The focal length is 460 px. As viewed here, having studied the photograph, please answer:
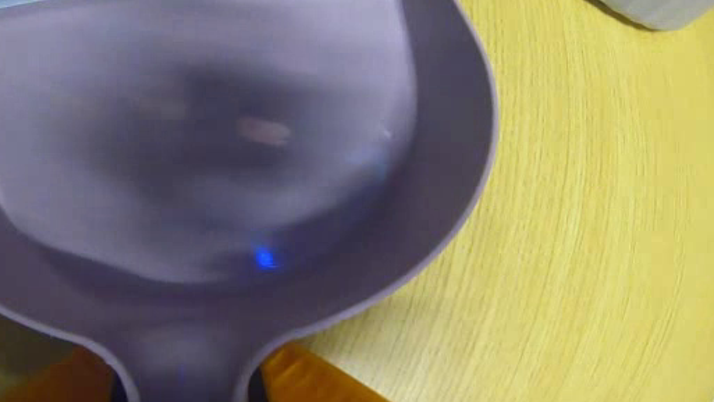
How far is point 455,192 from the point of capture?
0.132 metres

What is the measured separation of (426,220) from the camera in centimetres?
13.5

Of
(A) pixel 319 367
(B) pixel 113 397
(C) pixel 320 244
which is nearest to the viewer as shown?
(B) pixel 113 397

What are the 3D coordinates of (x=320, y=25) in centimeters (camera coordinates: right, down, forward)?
(-1.0, -7.4, 15.6)

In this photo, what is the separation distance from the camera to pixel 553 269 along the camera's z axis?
0.171 metres

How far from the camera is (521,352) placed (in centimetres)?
16.3

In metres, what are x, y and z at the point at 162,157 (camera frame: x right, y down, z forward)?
(-0.065, -0.016, 0.139)

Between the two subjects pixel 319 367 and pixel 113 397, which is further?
pixel 319 367

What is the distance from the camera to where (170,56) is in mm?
141

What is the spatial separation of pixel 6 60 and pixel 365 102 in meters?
0.141

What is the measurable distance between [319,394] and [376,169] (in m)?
0.087

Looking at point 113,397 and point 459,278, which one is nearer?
point 113,397

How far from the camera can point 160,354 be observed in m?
0.107

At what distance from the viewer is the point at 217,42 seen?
0.478 ft

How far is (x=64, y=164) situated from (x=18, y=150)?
21 mm

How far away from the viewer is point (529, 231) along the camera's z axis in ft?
0.558

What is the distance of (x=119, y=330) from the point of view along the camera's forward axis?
110 millimetres

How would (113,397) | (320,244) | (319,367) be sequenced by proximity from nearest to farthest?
1. (113,397)
2. (319,367)
3. (320,244)

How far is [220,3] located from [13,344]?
0.166 m

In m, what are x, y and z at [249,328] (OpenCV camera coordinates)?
(-0.028, 0.042, 0.120)

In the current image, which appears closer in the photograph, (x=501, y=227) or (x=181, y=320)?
(x=181, y=320)

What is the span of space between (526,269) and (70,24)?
208mm

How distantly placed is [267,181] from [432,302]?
7.6 cm
